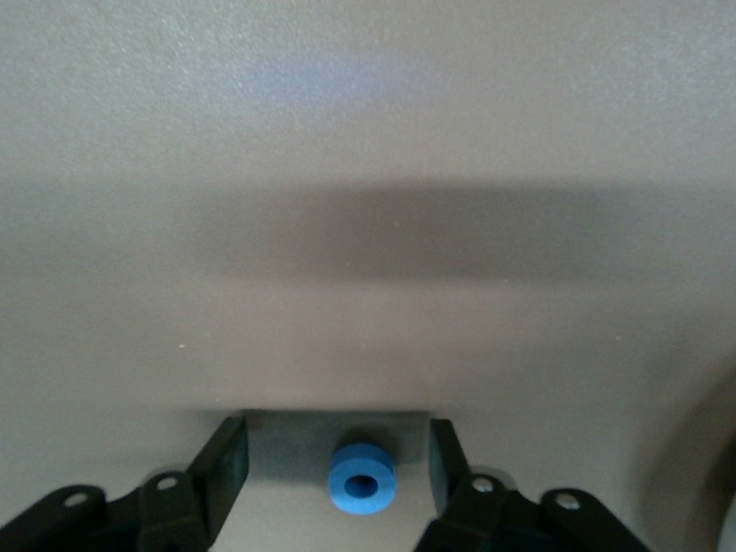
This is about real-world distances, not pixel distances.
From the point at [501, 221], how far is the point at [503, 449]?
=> 8.3 cm
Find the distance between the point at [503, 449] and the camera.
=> 16.1 cm
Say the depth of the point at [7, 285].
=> 14.4 cm
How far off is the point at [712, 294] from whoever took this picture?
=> 14.4 cm
